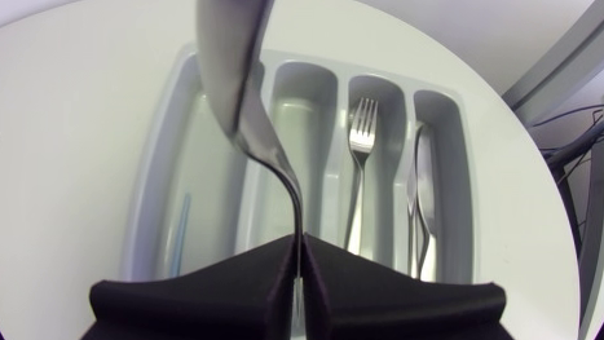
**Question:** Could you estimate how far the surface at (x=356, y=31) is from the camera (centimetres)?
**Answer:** I'd say 36.2 centimetres.

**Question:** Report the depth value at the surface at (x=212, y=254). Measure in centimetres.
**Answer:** Estimated at 23.4 centimetres.

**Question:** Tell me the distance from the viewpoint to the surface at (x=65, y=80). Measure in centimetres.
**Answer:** Depth: 27.2 centimetres.

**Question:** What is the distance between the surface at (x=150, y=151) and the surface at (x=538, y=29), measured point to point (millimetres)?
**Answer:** Estimated: 774 millimetres.

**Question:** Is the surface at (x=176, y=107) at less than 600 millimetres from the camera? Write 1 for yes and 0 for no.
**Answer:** 1

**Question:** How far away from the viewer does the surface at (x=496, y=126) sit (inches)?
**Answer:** It's roughly 13.6 inches from the lens.

